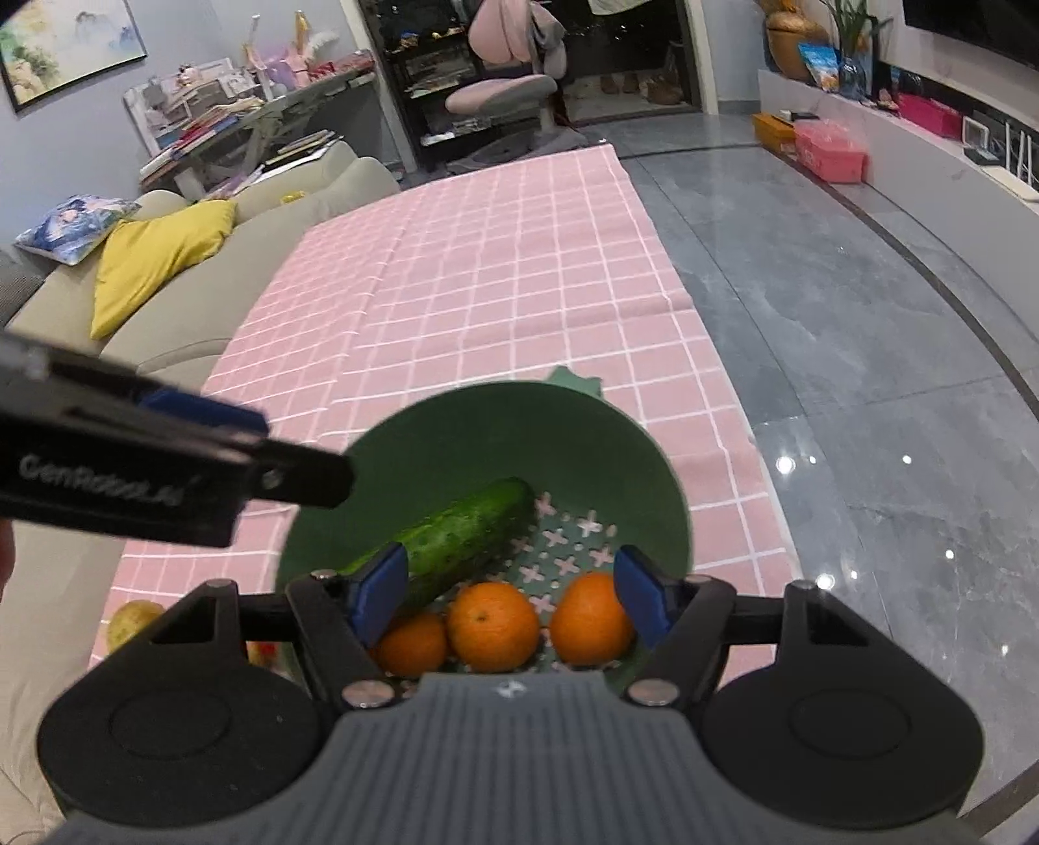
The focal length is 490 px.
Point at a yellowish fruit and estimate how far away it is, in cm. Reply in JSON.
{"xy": [135, 614], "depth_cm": 25.1}
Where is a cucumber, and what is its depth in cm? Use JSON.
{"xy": [452, 544], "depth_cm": 24.2}
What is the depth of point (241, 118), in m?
1.17
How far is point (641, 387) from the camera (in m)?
0.35
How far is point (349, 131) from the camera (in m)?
2.18
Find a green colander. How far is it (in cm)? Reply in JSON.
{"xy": [608, 488], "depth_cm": 25.9}
